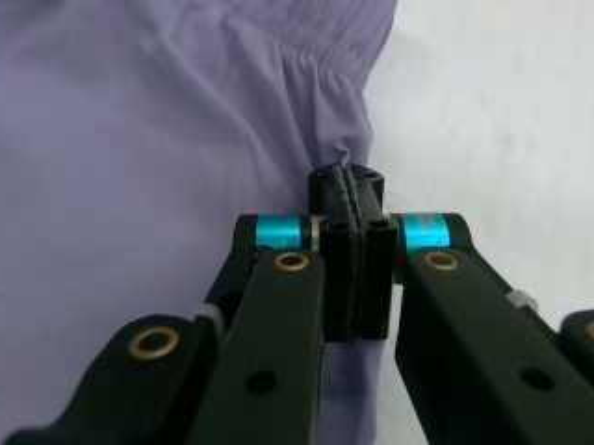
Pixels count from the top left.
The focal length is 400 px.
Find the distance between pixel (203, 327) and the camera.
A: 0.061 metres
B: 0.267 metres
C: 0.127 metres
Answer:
A: 0.061 metres
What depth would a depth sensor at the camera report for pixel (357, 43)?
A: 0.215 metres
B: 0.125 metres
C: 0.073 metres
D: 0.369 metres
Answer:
B: 0.125 metres
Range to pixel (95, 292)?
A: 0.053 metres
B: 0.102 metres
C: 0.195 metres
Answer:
B: 0.102 metres
